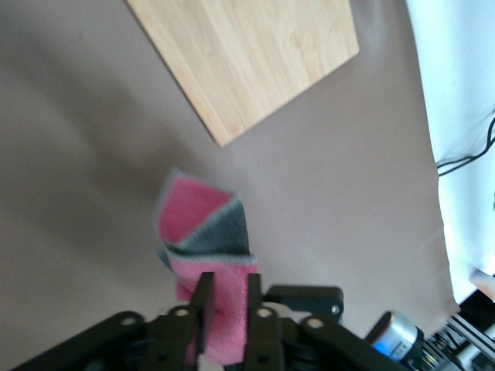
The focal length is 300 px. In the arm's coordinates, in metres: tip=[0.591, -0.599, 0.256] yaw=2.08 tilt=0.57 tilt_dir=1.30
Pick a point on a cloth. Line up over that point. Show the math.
Cloth: pixel (205, 223)
Going straight down, the gripper lands at: (231, 302)
Gap right in the picture ≈ -0.004 m
Gap up in the picture ≈ 0.039 m
Picture right, in the arm's axes = (cos(yaw), sin(yaw)) = (cos(2.08), sin(2.08)) = (-0.487, 0.873)
Picture up, in the arm's axes = (-sin(yaw), cos(yaw)) = (-0.873, -0.487)
Move = gap right × picture right + gap up × picture up = -0.004 × (-0.487, 0.873) + 0.039 × (-0.873, -0.487) = (-0.032, -0.022) m
Target = tip + move = (0.591, -0.599) + (-0.032, -0.022) = (0.559, -0.621) m
Length of the move = √((-0.032)² + (-0.022)²) = 0.039 m
Lined up before the move (within 0.02 m)? 0.039 ≥ 0.02, so no
